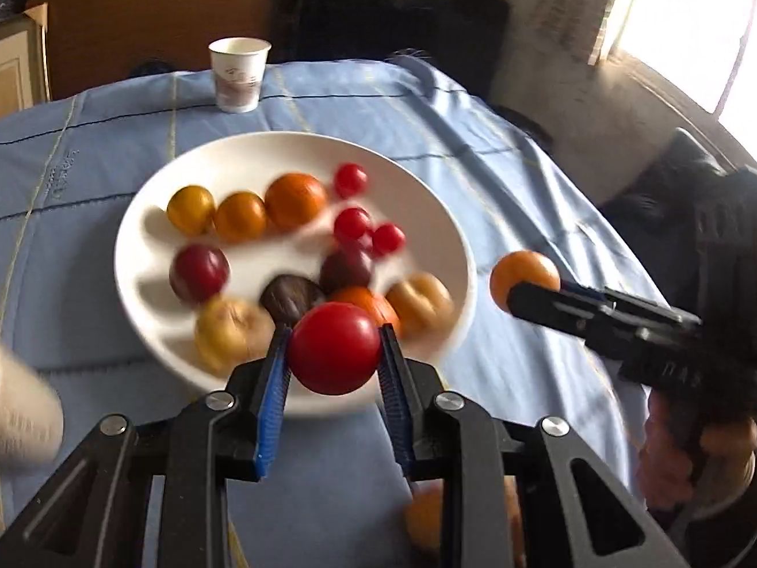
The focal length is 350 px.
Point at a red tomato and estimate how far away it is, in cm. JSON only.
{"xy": [334, 355], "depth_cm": 10.4}
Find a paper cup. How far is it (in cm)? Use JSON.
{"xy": [239, 75], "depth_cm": 37.1}
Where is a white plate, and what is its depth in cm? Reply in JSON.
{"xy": [425, 196], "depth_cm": 30.4}
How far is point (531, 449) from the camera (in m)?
0.062
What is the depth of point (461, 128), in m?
0.484
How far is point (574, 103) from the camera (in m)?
1.175
